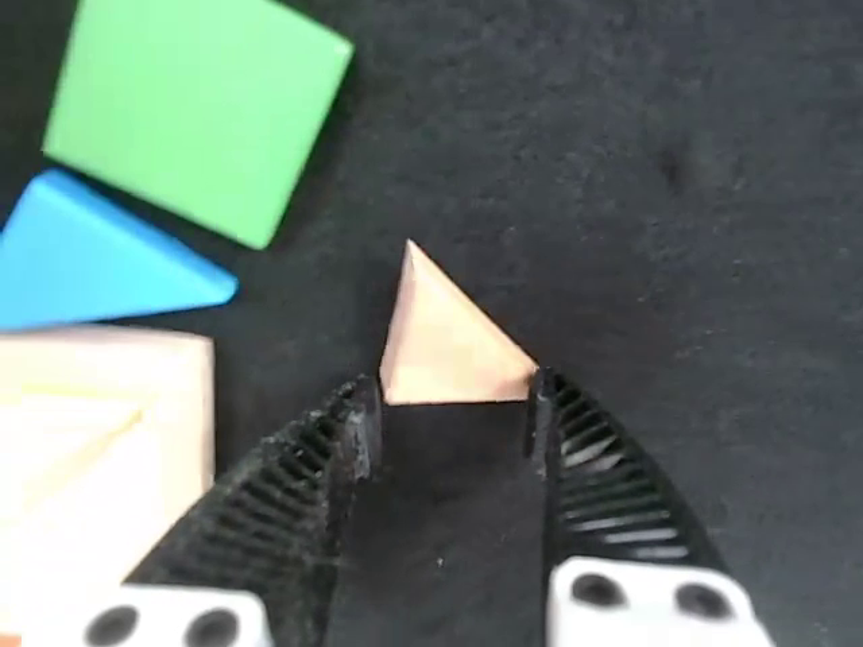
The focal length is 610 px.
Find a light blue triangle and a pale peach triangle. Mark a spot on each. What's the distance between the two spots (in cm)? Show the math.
Light blue triangle: at (101, 258), depth ≈ 10.8 cm
Pale peach triangle: at (445, 345), depth ≈ 12.2 cm
Difference in the image plane ≈ 6.3 cm
Depth difference = 12.2 - 10.8 = 1.4 cm
Distance = sqrt(difference in the image plane^2 + depth difference^2) = sqrt(6.3^2 + 1.4^2) = 6.5 cm
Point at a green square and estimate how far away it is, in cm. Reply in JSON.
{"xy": [196, 116], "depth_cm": 9.7}
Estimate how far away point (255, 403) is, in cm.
13.5
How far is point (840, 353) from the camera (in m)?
0.144
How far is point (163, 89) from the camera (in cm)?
9.5
